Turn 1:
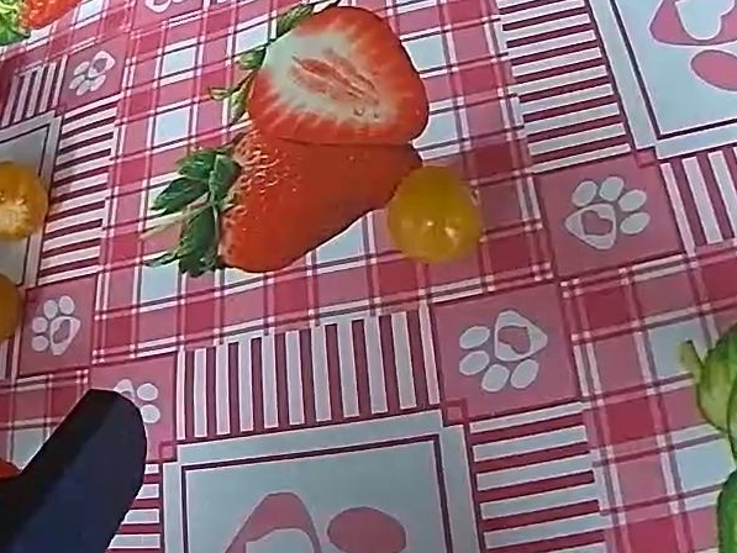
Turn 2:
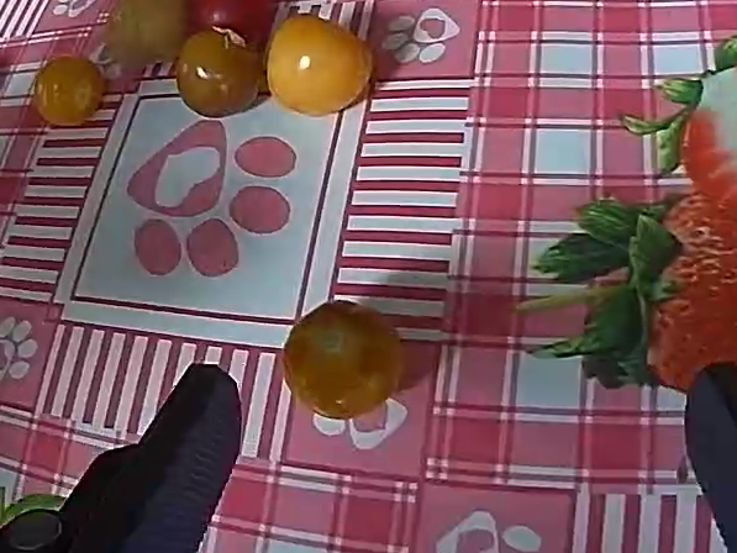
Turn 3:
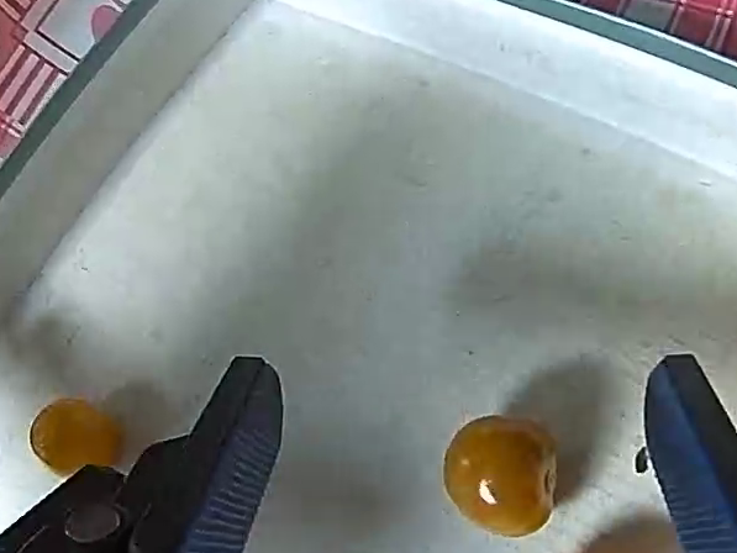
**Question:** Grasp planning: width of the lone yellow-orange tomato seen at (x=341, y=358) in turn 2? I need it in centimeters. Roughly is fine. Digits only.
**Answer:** 2

